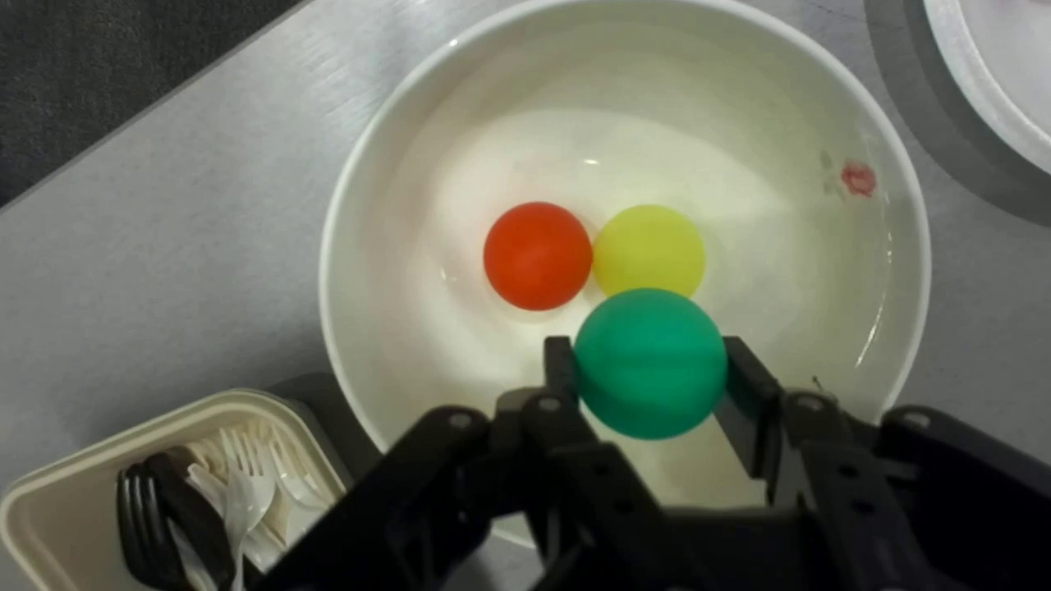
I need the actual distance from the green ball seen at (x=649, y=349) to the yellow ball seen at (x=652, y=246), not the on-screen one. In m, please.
approx. 0.067m
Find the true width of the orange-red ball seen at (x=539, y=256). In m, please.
approx. 0.039m
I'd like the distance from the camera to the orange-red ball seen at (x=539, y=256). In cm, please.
approx. 21.0cm
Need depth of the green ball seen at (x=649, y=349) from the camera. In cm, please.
approx. 15.1cm
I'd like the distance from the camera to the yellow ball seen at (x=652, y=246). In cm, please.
approx. 20.9cm
